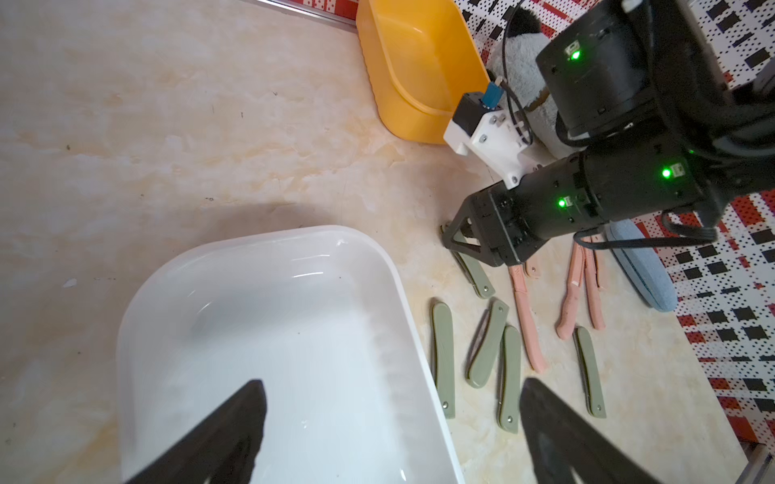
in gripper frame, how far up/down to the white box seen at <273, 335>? Down 0.075 metres.
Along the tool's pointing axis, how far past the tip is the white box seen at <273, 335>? 0.100 metres.
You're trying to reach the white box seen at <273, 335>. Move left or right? Left.
